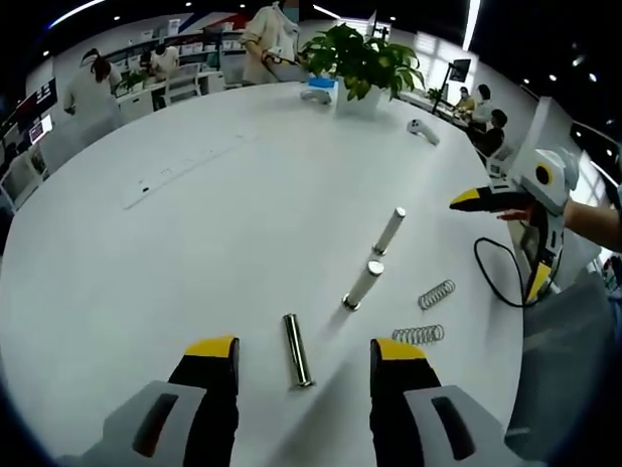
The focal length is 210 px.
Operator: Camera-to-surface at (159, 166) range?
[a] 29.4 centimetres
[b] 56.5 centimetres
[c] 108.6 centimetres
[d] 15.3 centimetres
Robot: [a] 29.4 centimetres
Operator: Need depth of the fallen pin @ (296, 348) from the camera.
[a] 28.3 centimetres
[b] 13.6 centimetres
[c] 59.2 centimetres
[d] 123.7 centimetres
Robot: [b] 13.6 centimetres
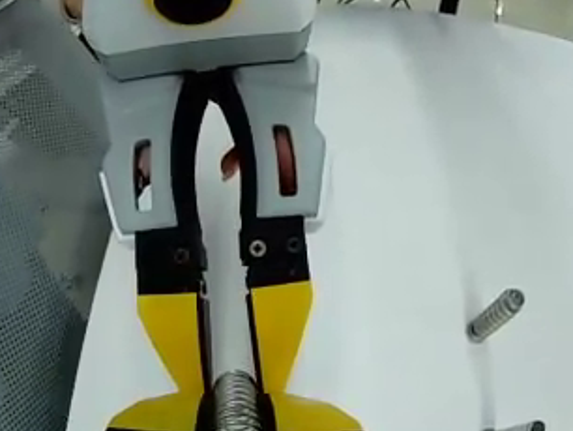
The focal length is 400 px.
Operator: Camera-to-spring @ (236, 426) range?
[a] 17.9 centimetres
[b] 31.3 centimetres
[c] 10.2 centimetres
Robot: [c] 10.2 centimetres
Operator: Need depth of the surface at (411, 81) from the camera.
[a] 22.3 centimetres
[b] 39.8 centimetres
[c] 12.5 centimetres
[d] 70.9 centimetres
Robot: [b] 39.8 centimetres
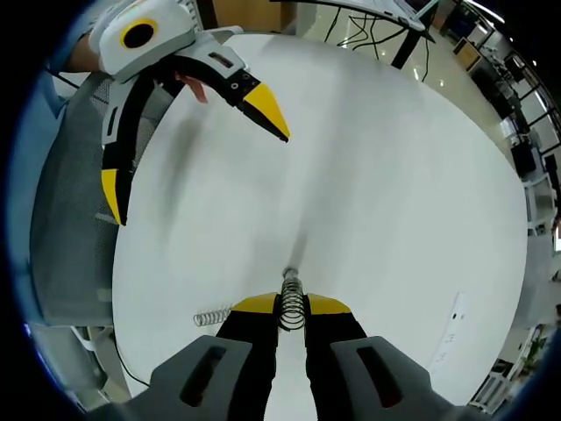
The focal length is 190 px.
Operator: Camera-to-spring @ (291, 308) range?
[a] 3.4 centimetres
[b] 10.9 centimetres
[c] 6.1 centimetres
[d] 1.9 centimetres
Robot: [b] 10.9 centimetres
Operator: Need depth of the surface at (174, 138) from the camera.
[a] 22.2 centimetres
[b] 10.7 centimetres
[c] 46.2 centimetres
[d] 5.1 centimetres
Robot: [a] 22.2 centimetres
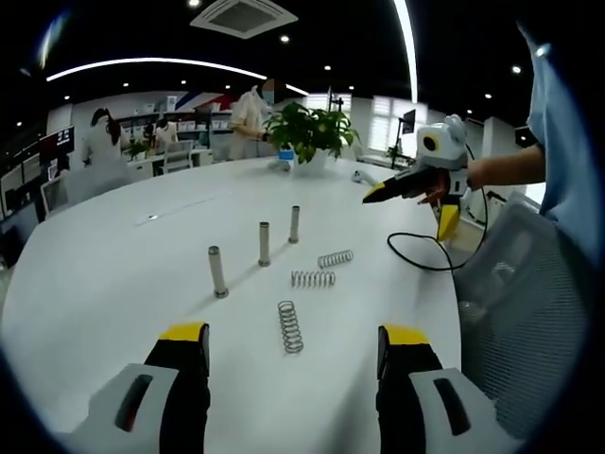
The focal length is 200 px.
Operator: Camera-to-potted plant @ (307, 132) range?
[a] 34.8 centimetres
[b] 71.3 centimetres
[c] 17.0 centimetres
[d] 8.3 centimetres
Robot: [b] 71.3 centimetres
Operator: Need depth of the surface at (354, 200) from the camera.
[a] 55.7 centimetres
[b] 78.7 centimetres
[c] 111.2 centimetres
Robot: [a] 55.7 centimetres
